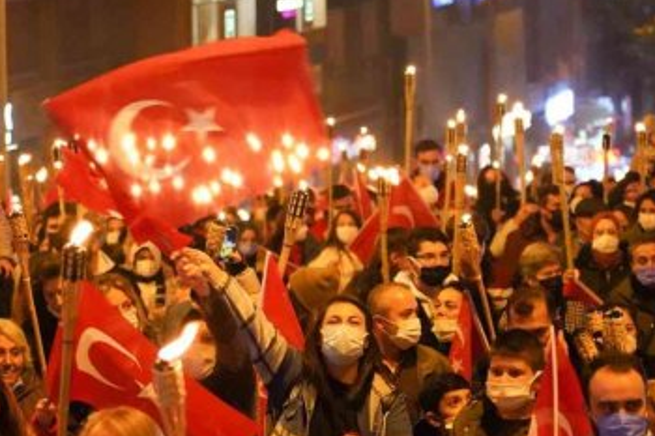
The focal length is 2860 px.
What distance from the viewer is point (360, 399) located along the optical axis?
9.49 metres

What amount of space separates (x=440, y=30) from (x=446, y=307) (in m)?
51.8

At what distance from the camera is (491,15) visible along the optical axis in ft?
228

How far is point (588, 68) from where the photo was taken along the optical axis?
3068 inches

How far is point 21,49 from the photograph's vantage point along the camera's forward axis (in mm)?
36358

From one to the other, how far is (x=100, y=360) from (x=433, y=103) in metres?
53.1

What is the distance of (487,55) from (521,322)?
193 feet

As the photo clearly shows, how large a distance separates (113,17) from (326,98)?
14280mm

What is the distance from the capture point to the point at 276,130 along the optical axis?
10.9 m

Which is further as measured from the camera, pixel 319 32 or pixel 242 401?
pixel 319 32

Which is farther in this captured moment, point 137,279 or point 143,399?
point 137,279

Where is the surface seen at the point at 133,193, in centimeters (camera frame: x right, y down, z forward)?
(-73, -9, 1074)

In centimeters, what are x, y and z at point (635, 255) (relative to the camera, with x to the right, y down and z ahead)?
(139, 17, 1293)

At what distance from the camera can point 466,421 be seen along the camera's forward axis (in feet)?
30.6

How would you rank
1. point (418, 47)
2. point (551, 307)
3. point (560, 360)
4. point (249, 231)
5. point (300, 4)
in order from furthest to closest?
point (418, 47) → point (300, 4) → point (249, 231) → point (551, 307) → point (560, 360)

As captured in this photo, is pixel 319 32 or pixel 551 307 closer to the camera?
pixel 551 307

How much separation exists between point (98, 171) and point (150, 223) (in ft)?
0.99

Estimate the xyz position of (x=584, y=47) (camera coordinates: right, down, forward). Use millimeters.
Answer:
(7041, -4661, 78413)

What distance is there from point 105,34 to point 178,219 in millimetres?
29398

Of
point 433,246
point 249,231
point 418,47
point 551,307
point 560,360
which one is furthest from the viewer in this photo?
point 418,47

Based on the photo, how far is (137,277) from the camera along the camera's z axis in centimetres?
1423

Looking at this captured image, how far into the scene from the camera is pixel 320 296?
13073 mm

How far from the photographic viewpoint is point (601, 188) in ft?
71.3
